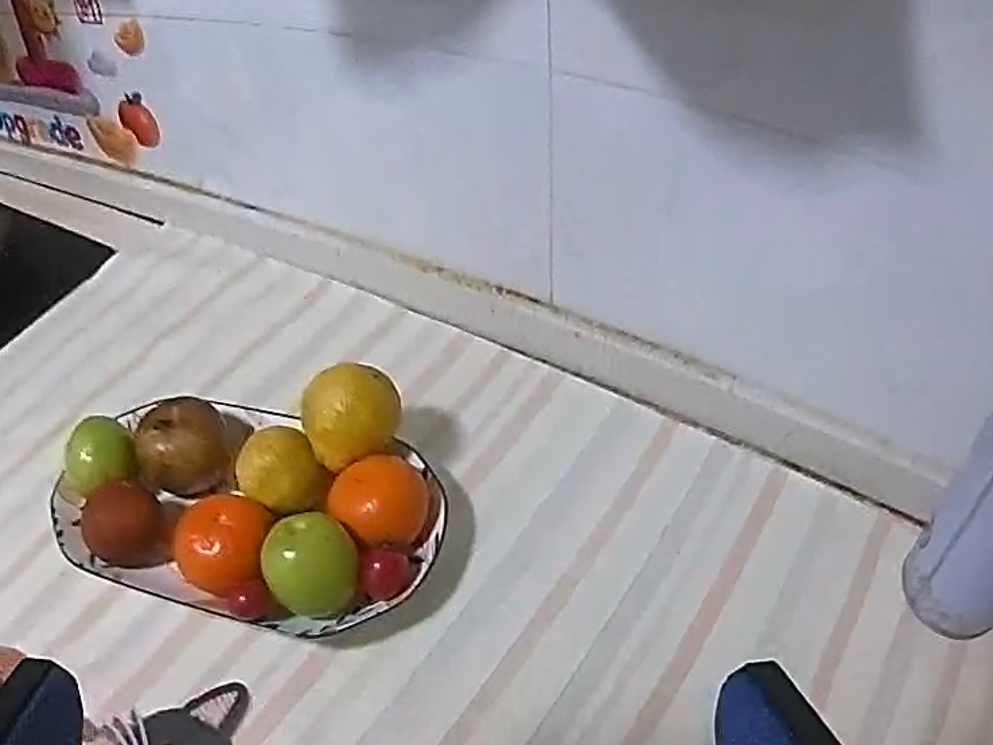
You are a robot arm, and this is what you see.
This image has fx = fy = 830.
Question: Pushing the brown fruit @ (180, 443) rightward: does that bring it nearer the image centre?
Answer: yes

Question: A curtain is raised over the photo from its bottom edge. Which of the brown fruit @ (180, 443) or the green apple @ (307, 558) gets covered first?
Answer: the green apple

